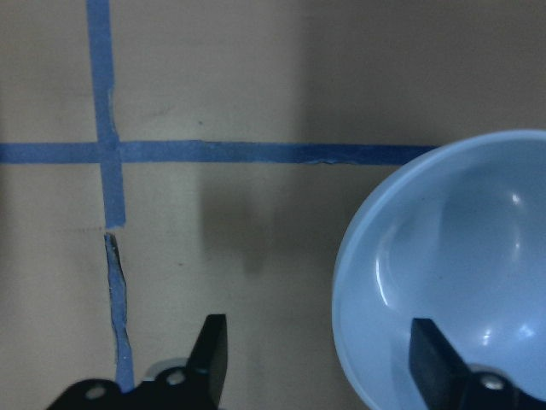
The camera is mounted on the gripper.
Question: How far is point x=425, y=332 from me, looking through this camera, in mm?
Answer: about 138mm

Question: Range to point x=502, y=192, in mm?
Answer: about 184mm

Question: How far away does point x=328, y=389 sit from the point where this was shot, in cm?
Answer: about 22.7cm

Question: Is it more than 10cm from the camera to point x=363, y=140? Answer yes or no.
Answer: yes

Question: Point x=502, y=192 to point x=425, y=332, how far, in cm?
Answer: about 8.6cm

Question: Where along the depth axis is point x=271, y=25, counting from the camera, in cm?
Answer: about 17.9cm

